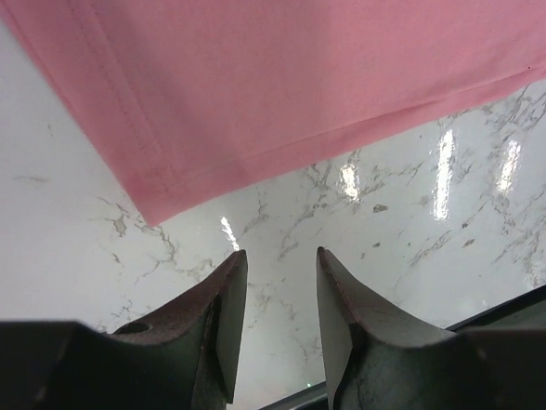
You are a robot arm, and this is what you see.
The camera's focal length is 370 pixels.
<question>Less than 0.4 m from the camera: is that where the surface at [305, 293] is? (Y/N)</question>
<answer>Y</answer>
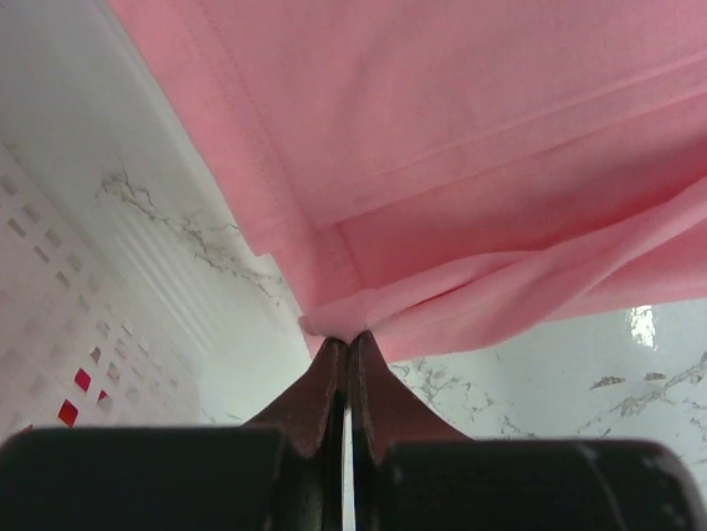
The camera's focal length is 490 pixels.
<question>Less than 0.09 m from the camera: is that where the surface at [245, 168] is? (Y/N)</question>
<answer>N</answer>
